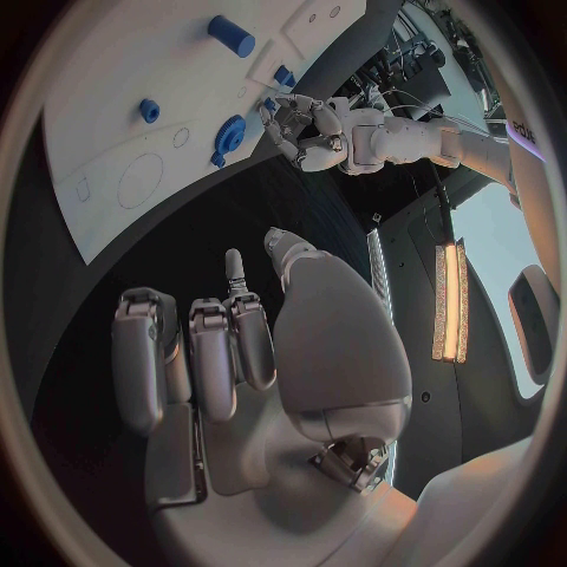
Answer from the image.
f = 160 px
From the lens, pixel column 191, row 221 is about 11.8 in away.
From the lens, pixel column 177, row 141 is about 5.3 in away.
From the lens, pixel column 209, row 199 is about 13.5 in away.
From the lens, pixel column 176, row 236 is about 10.6 in away.
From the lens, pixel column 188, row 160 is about 6.9 in away.
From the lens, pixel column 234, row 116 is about 7.2 in away.
